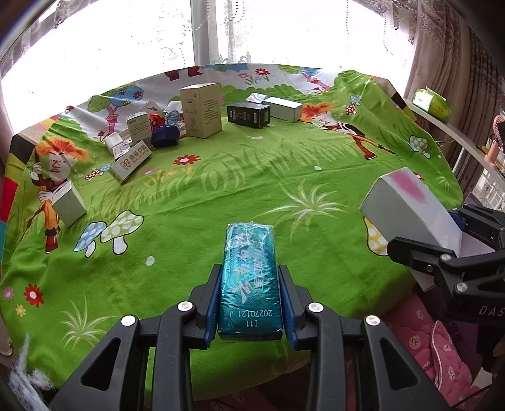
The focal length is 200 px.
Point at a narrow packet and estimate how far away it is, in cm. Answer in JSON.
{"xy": [251, 278], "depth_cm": 9.7}
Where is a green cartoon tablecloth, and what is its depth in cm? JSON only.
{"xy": [252, 177], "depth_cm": 23.3}
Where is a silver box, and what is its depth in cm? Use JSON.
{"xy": [283, 108], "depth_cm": 37.0}
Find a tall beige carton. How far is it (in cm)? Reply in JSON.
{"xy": [202, 110], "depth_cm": 28.6}
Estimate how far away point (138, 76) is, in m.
0.387
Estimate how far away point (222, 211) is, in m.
0.196
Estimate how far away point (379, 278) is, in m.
0.139
